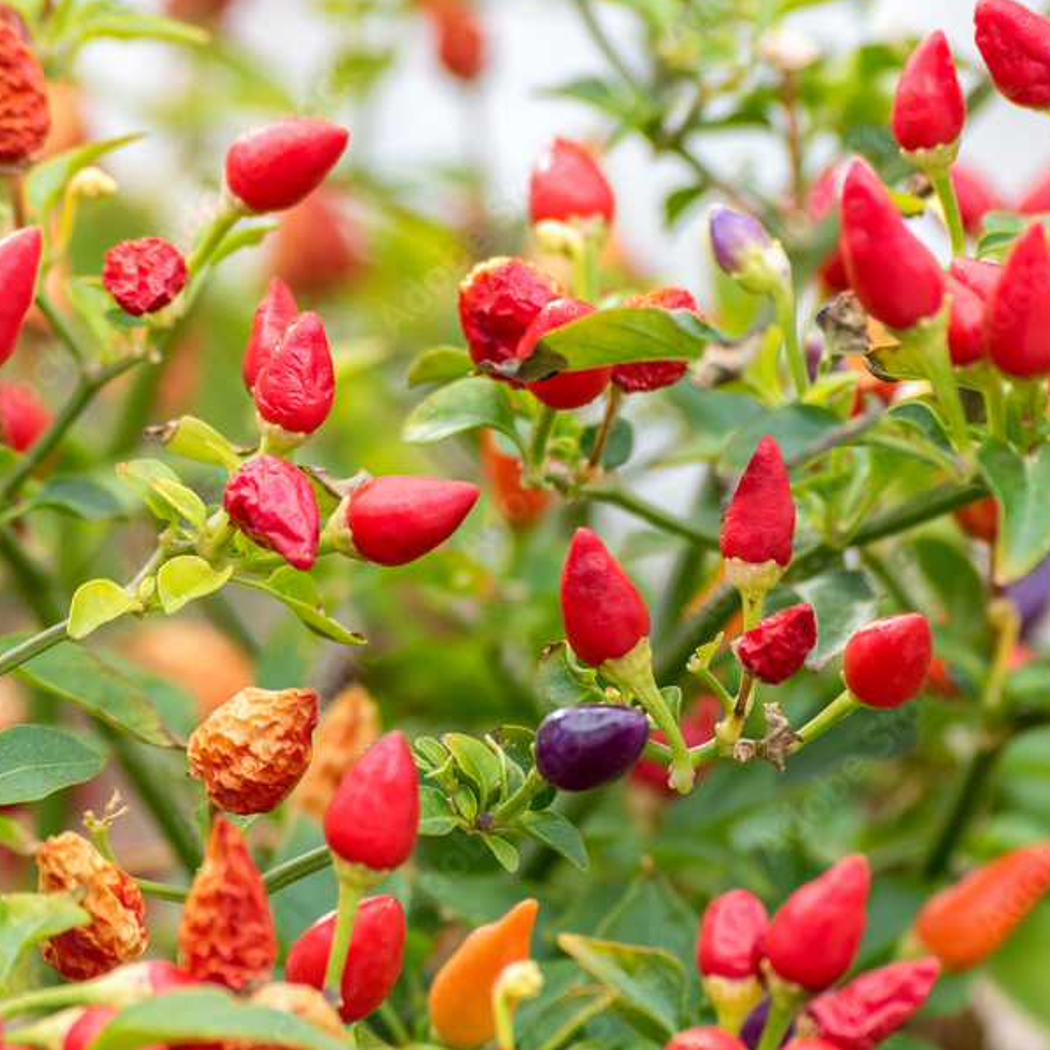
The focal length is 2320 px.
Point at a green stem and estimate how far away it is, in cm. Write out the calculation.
Position in the image: (342, 936)
Endpoints: (331, 1005), (352, 878)
Span in pixels = sqrt((352 - 331)^2 + (1005 - 878)^2) = 129 px
True span: about 1.7 cm
Distance = focal length * true span / span in pixels = 2320 * 1.7 / 129 = 30.6 cm
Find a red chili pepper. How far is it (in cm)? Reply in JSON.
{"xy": [994, 901], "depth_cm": 36.5}
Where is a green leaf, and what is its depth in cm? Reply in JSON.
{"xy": [206, 1026], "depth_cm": 26.5}
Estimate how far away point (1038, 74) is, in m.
0.343
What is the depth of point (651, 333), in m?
0.326
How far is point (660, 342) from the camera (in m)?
0.328
